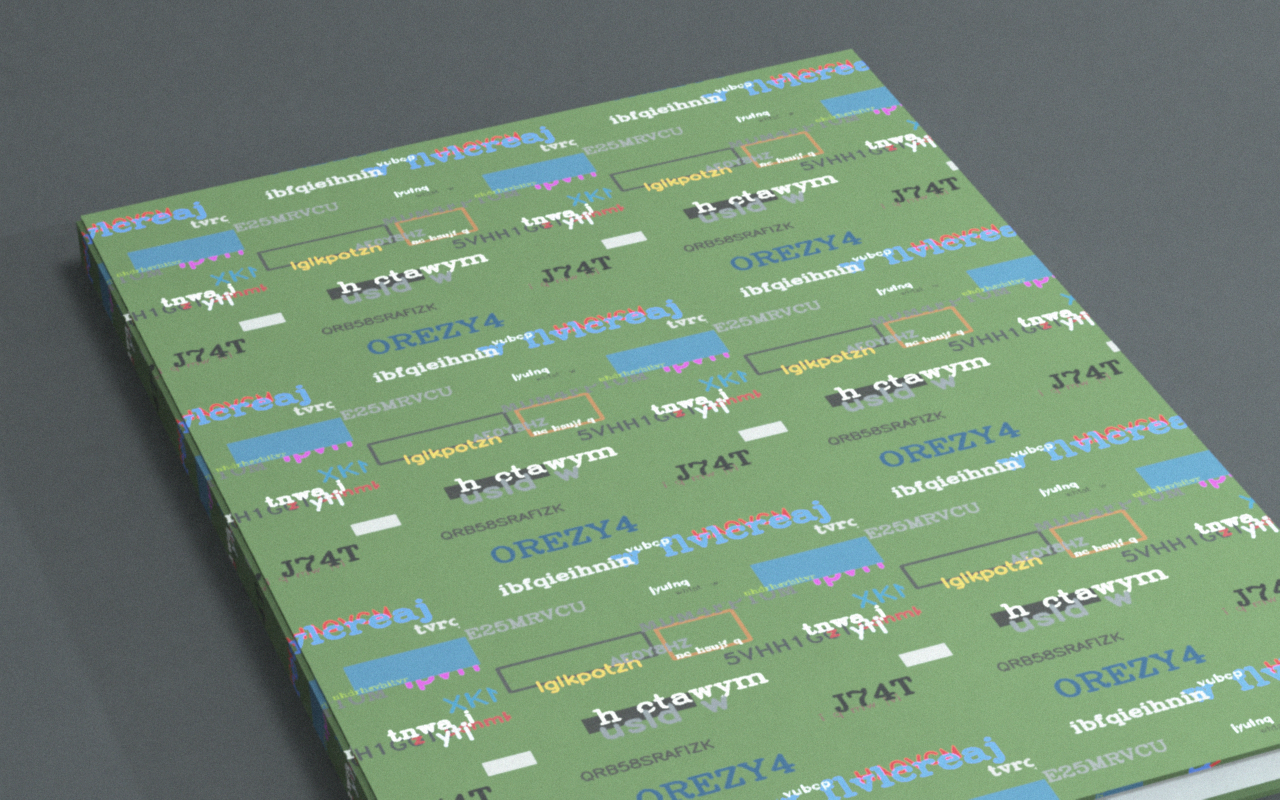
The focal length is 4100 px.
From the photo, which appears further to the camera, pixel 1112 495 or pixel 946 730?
pixel 1112 495

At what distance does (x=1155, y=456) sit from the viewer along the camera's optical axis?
68.3 cm

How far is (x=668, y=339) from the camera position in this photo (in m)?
0.72

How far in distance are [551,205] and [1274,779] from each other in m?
0.20

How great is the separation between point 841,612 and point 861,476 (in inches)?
1.51

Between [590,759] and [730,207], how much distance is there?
16.4 cm

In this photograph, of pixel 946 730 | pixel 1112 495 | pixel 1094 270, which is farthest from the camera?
pixel 1094 270

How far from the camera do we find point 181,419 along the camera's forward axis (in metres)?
0.71

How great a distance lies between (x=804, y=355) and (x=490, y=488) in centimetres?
6.5

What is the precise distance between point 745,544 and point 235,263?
13.1 centimetres

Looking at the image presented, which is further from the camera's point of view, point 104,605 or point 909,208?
point 909,208

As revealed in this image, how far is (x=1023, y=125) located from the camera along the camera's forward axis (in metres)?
0.80

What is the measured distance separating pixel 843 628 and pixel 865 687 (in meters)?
0.02

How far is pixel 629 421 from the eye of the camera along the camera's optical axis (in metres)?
0.70

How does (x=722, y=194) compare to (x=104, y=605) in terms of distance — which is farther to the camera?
(x=722, y=194)

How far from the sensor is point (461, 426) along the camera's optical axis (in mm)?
699

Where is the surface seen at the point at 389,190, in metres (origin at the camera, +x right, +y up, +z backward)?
(-0.047, 0.039, -0.767)

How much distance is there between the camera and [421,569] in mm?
665

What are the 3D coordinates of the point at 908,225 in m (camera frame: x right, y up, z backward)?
(0.049, 0.032, -0.749)

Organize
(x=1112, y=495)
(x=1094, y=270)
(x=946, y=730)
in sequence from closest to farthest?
(x=946, y=730) → (x=1112, y=495) → (x=1094, y=270)

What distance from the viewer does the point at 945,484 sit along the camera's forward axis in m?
0.68

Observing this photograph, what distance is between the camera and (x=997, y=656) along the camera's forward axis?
2.095 feet

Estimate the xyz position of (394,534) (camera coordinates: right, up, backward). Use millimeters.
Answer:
(-40, -22, -673)
